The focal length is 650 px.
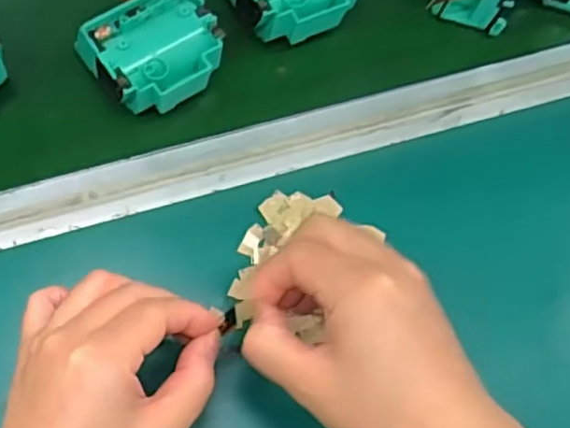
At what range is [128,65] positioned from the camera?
0.392 metres

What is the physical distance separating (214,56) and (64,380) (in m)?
0.227

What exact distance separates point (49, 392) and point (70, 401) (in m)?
0.011

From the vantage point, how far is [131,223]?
39.1 centimetres

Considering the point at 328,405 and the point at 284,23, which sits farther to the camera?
the point at 284,23

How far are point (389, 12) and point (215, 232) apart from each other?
7.84 inches

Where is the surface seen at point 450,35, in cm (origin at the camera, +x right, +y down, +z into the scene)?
(10.5, -11.5, 48.4)

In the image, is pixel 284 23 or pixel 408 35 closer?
pixel 284 23

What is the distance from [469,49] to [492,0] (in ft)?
0.104

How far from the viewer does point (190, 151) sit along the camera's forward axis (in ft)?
1.353

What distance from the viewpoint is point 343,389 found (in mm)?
280

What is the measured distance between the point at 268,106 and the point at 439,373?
228 millimetres

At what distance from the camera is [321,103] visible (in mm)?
452

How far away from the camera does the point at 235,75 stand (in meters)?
0.450

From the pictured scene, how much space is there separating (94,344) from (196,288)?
125 millimetres

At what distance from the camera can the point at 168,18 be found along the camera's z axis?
1.334ft

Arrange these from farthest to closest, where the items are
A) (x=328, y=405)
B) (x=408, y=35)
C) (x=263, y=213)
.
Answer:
1. (x=408, y=35)
2. (x=263, y=213)
3. (x=328, y=405)

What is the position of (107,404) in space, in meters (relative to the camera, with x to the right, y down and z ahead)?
(-0.072, 0.077, 0.252)

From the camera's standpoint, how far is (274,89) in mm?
449

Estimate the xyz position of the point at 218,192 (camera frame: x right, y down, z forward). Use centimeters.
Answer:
(-4.2, -1.2, 40.7)

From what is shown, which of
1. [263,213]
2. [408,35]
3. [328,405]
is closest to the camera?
[328,405]

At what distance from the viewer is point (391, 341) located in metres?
0.277
